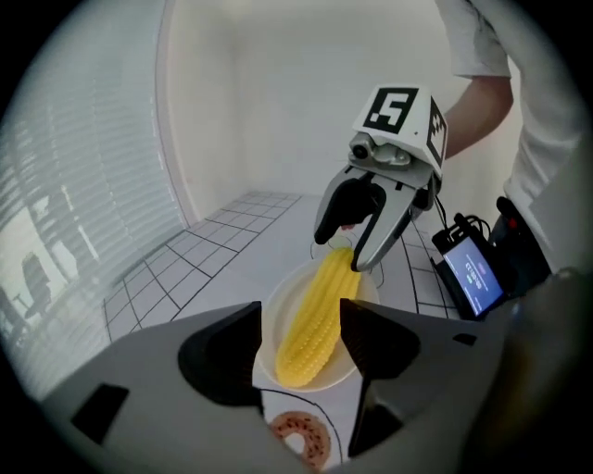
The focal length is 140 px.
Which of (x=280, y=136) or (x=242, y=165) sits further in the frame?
(x=242, y=165)

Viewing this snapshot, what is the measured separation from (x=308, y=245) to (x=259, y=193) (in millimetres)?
379

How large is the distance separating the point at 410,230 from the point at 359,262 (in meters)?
0.282

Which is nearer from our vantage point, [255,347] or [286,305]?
[255,347]

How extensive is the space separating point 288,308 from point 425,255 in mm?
276

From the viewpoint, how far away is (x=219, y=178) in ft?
1.308

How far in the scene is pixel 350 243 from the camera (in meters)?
0.265

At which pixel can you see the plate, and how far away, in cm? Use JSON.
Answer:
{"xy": [271, 309], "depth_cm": 15.3}

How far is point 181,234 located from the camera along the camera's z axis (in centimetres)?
31.1

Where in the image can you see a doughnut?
(301, 437)

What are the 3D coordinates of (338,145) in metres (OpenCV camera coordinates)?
(0.120, -0.264, 0.362)

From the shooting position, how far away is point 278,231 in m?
0.304

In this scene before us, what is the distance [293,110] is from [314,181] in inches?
9.49

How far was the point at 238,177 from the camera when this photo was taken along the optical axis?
474 mm

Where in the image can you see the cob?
(316, 315)

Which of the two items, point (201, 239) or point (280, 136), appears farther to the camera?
point (280, 136)

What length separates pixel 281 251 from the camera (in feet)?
0.825

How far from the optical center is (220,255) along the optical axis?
0.807 ft

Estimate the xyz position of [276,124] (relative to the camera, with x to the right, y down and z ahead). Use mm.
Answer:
(-70, -365, 386)

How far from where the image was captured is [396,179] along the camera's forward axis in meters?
0.106
